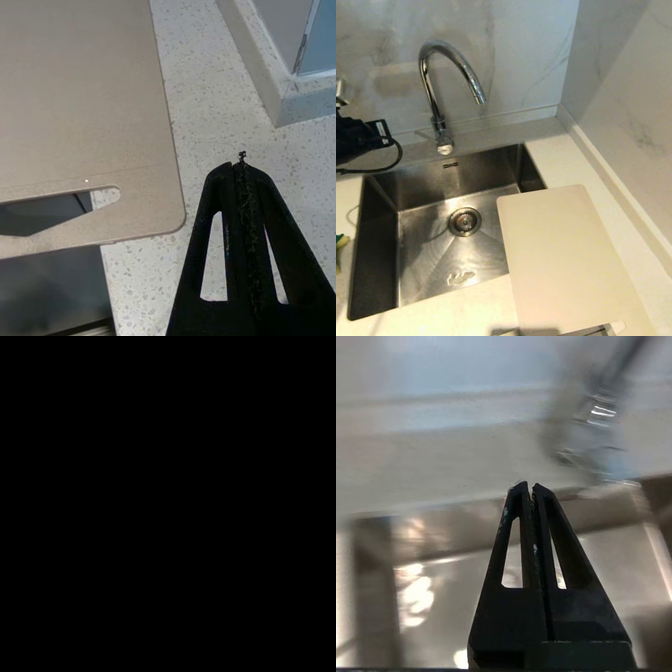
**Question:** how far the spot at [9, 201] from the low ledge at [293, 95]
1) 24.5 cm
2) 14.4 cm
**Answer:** 1

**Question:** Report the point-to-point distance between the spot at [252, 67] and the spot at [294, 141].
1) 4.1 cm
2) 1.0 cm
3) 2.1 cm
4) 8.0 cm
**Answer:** 4

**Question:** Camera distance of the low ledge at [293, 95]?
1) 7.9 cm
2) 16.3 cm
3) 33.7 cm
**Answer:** 3

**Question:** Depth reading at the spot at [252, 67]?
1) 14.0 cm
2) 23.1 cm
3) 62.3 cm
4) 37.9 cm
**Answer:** 4

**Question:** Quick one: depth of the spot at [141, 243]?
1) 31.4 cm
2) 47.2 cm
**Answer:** 1

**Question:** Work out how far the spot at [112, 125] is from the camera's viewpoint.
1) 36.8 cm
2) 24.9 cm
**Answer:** 1

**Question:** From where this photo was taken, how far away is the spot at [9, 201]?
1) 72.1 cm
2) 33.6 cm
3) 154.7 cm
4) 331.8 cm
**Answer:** 2

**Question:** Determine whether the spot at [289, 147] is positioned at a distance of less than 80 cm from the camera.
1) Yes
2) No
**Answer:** 1

